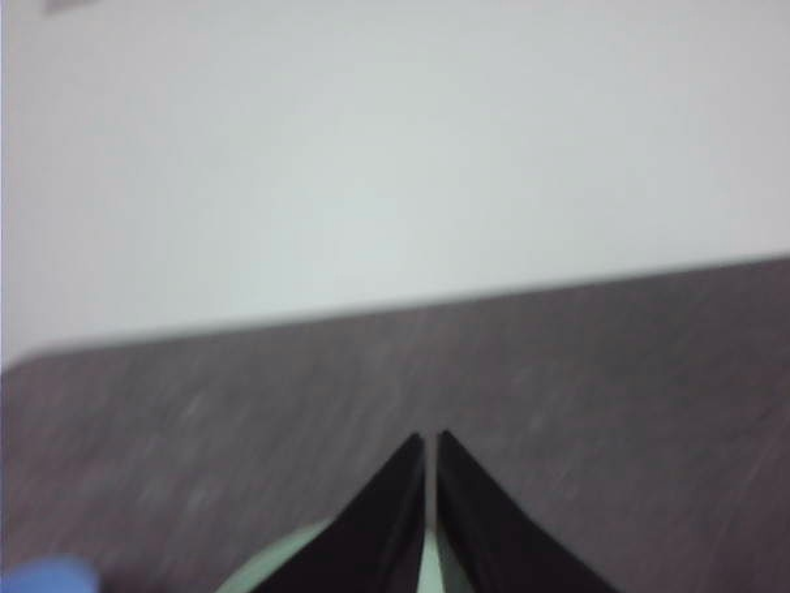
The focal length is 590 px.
**Question:** Side offset from my fingertips to the blue bowl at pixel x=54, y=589, in centimeters?
**Answer:** 27.0cm left

**Question:** How far ahead of your fingertips is the blue bowl, counting only the way the gripper faces, in centimeters?
**Answer:** Around 21.8cm

